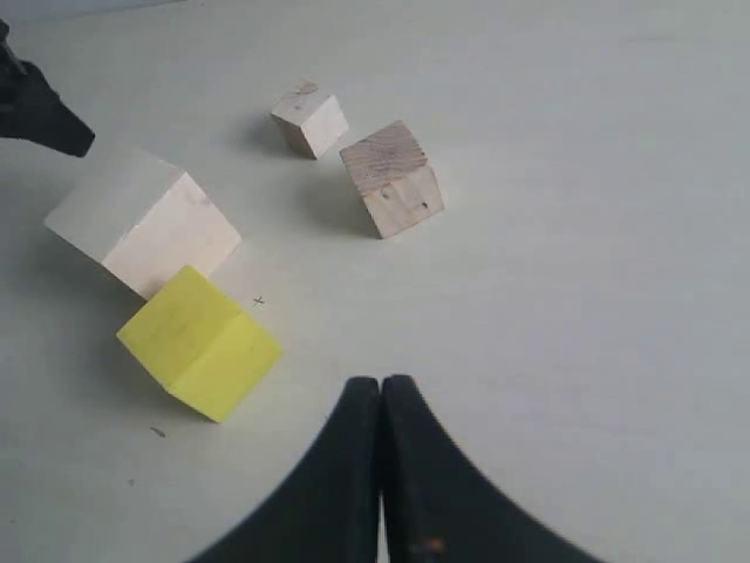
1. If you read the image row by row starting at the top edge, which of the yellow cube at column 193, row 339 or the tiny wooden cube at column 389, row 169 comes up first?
the tiny wooden cube
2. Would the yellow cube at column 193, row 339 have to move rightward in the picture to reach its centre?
yes
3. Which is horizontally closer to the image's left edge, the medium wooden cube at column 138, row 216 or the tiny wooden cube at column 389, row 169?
the medium wooden cube
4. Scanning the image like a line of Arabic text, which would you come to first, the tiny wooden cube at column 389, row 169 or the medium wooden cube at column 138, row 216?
the tiny wooden cube
